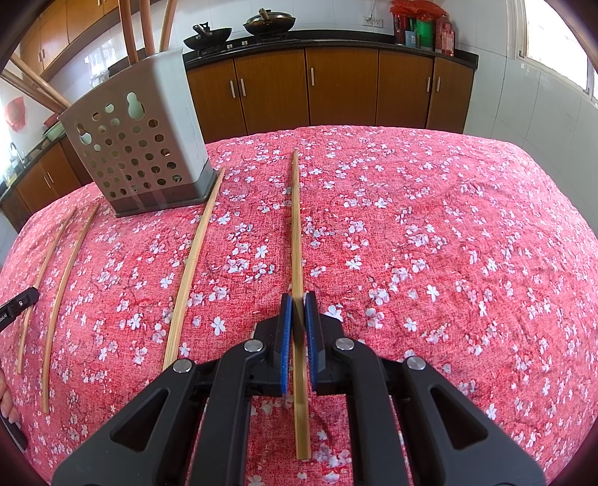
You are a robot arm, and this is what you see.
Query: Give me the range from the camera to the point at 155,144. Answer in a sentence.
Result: The point at 155,144 sits 15.3 centimetres from the camera.
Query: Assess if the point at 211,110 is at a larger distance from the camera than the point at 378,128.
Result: yes
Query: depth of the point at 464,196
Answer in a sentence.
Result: Measured from the camera, the point at 464,196 is 18.9 centimetres away.
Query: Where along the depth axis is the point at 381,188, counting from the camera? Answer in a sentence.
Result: The distance from the camera to the point at 381,188 comes out to 19.8 centimetres.
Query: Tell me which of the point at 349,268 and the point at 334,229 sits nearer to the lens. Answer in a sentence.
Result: Between the point at 349,268 and the point at 334,229, the one that comes first in depth is the point at 349,268.
